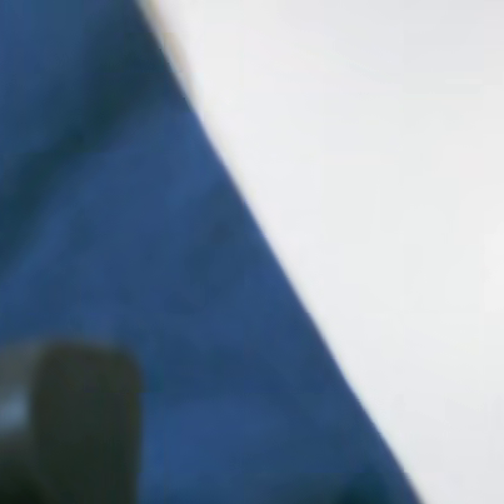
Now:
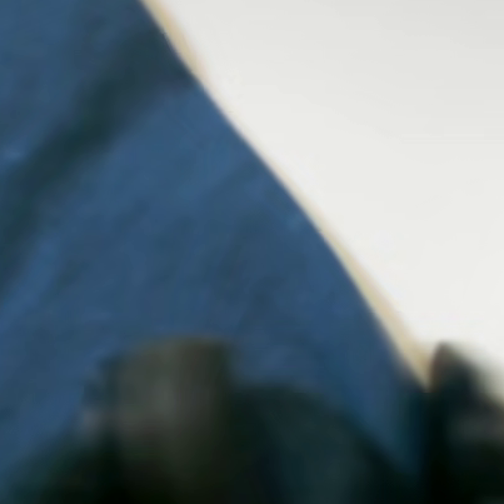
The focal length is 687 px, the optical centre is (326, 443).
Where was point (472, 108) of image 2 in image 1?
[397, 198]
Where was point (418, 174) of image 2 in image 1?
[349, 243]
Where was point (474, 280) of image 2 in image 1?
[375, 331]
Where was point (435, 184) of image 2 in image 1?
[361, 253]
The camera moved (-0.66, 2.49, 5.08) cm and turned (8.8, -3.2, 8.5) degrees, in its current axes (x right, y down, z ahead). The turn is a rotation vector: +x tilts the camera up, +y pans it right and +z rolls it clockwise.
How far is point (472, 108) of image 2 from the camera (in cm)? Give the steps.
Same point in image 1: (397, 198)
Lens distortion: small
Without the rotation = (397, 198) rotated by (-8.8, 3.2, -8.5) degrees = (404, 300)
Shift in y = 300 - 108 = 192 px
Pixels from centre = 300 - 443 = -143 px
Depth = (focal length * move down - pixels from centre * move ahead) / shift = (687 * 2.49 - (-143) * 5.08) / 192 = (1710.63 - (-726.44)) / 192 = 2437.07 / 192 = 12.7 cm
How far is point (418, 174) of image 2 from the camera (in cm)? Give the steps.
Same point in image 1: (349, 243)
Lens distortion: small
Without the rotation = (349, 243) rotated by (-8.8, 3.2, -8.5) degrees = (365, 349)
Shift in y = 349 - 174 = 175 px
Pixels from centre = 349 - 443 = -94 px
Depth = (focal length * move down - pixels from centre * move ahead) / shift = (687 * 2.49 - (-94) * 5.08) / 175 = (1710.63 - (-477.52)) / 175 = 2188.15 / 175 = 12.5 cm
